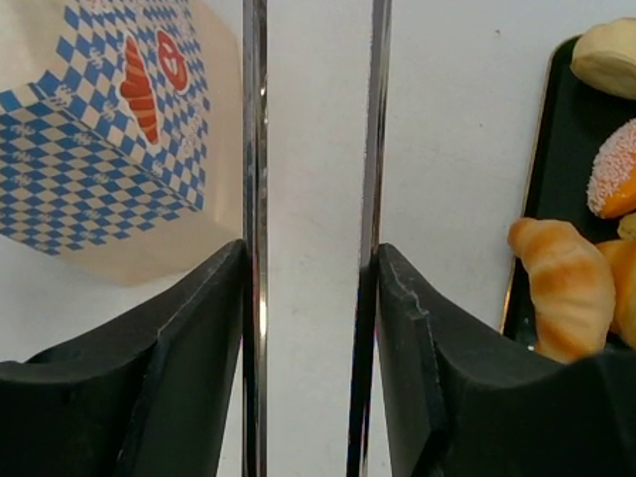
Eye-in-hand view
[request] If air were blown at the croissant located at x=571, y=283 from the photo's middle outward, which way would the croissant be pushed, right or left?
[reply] right
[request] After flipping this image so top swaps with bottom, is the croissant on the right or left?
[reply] right
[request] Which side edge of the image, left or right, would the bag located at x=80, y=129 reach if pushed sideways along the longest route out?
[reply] right
